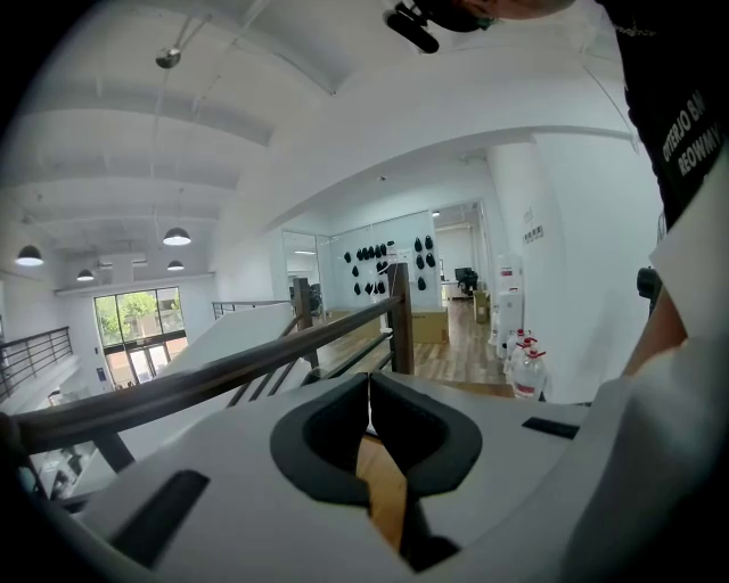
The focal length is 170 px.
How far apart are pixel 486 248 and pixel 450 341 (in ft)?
5.379

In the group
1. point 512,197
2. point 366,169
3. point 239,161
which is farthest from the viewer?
point 239,161

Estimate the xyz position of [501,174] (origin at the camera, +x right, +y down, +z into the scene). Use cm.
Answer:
(180.3, -154.5, 167.6)

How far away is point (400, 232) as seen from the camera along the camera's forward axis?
10.400 ft

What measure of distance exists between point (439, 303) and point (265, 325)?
2.715 m

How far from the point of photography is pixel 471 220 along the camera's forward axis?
14.899 ft

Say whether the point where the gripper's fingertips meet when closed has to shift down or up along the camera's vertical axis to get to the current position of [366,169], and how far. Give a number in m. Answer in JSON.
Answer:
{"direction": "up", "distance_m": 1.098}

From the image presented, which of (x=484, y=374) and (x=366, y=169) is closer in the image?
(x=366, y=169)

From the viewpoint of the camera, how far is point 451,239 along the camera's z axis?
5.227 m

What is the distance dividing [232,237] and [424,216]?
12.646 ft

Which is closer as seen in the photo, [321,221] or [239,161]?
[239,161]

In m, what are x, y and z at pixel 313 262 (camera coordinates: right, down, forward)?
(-1.227, -0.657, 3.899)

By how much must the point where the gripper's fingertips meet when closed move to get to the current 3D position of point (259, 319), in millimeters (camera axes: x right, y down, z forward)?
(-1214, 273, 1633)

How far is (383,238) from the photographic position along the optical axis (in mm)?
3369

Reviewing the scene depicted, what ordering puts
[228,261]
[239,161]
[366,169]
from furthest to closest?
[228,261] > [239,161] > [366,169]

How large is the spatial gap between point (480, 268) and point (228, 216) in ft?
22.955

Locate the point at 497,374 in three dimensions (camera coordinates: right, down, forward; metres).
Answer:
(1.441, 0.923, 1.516)

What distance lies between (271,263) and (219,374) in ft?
9.347

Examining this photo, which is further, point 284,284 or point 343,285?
point 343,285

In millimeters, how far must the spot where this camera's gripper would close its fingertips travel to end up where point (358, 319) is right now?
710

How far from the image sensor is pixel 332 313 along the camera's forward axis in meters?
3.781

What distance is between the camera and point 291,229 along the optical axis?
10.088ft

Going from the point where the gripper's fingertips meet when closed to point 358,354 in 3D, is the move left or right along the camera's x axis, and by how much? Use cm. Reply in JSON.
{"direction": "left", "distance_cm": 4.9}

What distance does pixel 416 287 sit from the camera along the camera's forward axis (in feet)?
10.240

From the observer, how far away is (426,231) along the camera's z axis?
9.577 ft

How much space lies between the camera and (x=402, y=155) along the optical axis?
1.130 meters

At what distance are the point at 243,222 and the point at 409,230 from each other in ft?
10.201
